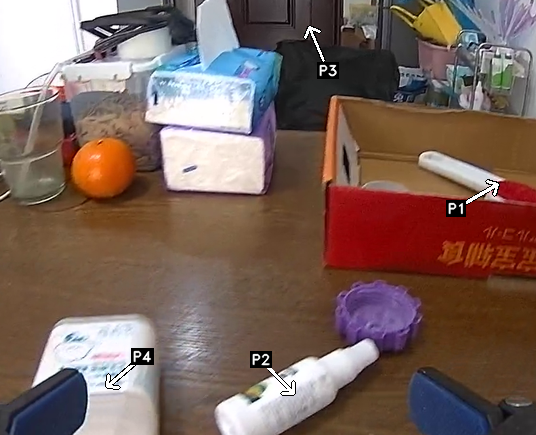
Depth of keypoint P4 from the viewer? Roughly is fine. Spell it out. two hundred eighteen millimetres
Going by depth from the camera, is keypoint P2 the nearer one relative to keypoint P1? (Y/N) Y
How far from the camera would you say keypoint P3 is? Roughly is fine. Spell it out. four thousand three hundred seventy-five millimetres
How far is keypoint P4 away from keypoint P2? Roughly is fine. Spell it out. ninety millimetres
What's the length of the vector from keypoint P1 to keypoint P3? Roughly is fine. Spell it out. four thousand two hundred ninety-one millimetres
